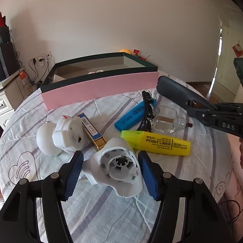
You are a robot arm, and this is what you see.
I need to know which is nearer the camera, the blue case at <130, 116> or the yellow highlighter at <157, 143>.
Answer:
The yellow highlighter
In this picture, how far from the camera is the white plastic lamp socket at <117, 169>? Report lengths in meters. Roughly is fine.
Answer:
~0.10 m
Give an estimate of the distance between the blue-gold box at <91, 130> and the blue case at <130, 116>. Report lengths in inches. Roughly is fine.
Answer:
~3 in
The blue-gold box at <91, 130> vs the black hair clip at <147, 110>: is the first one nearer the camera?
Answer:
Yep
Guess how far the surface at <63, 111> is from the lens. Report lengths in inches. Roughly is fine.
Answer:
~9 in
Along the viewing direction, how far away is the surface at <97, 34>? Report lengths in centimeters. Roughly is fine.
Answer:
~101 cm
